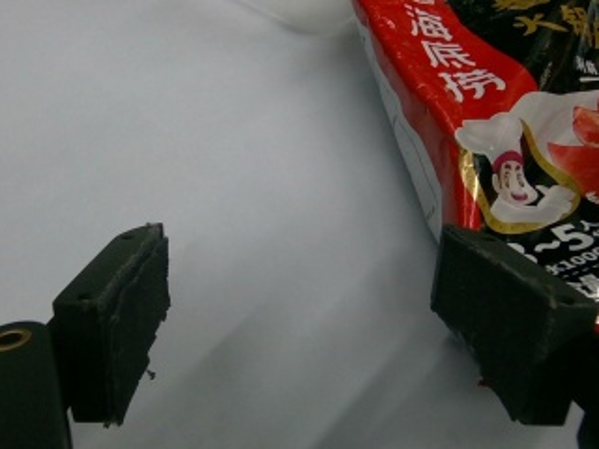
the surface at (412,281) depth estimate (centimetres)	13.4
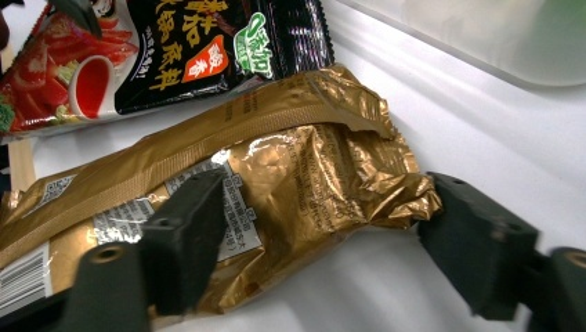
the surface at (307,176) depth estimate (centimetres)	9.6
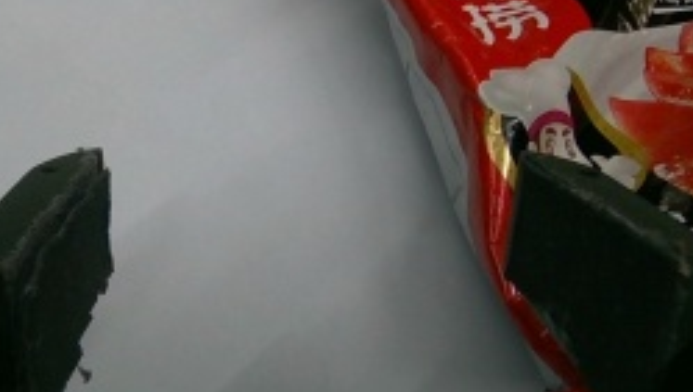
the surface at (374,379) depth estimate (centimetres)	13.4
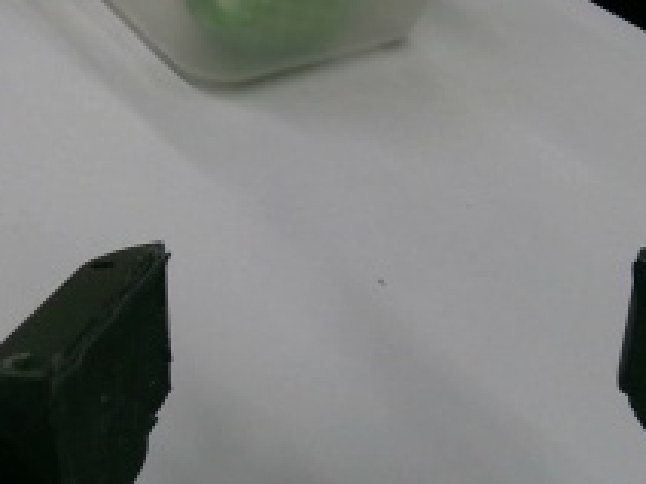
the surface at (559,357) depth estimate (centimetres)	20.0
